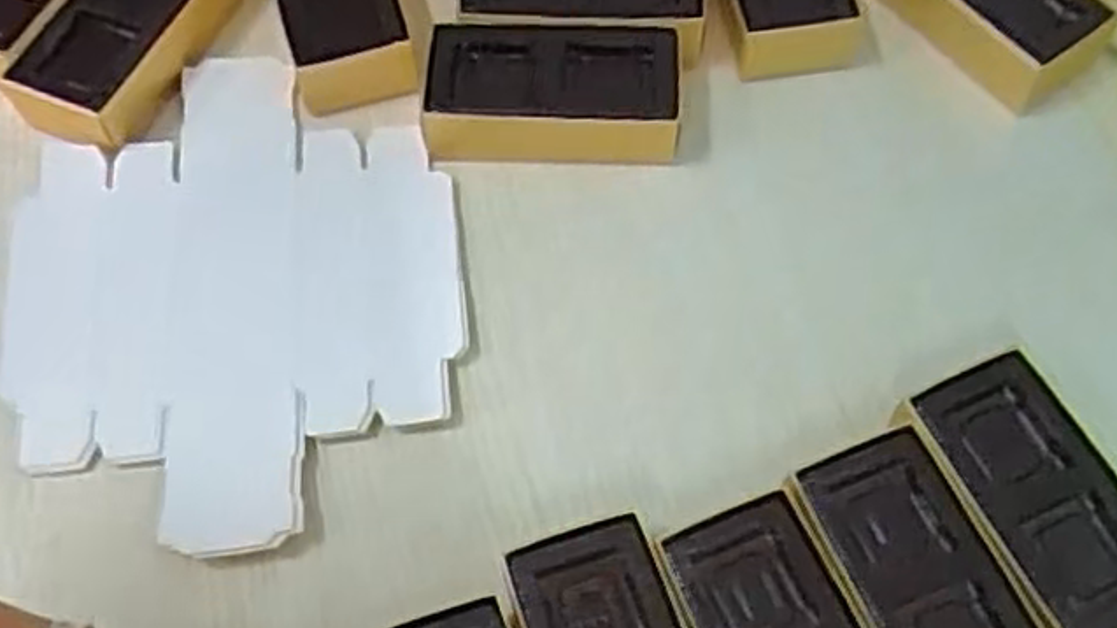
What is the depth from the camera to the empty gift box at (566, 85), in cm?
52.1
